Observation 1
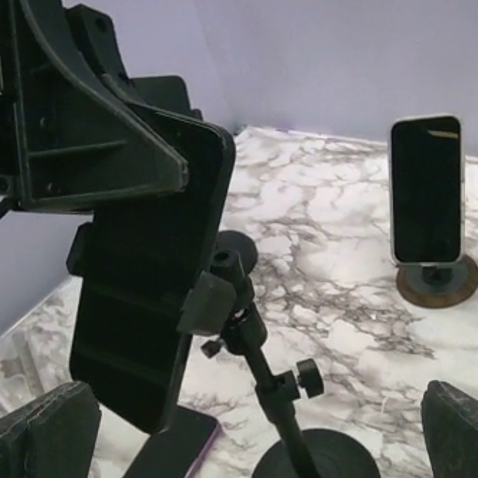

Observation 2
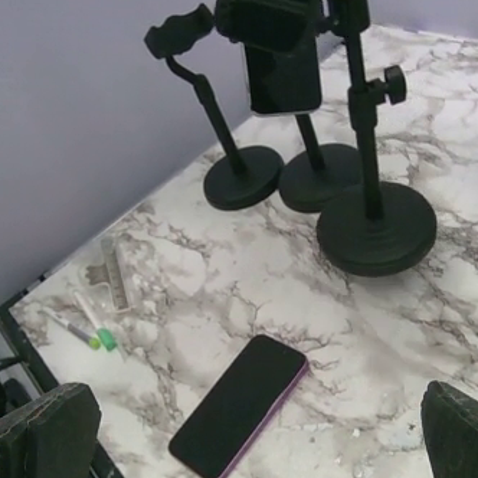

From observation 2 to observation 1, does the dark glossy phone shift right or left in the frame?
Right.
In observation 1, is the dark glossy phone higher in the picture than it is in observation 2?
Yes.
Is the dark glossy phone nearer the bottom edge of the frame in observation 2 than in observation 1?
Yes.
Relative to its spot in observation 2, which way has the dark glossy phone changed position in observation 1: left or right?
Right.
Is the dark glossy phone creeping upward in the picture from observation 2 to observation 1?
Yes.
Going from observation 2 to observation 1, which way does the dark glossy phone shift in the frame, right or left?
Right.
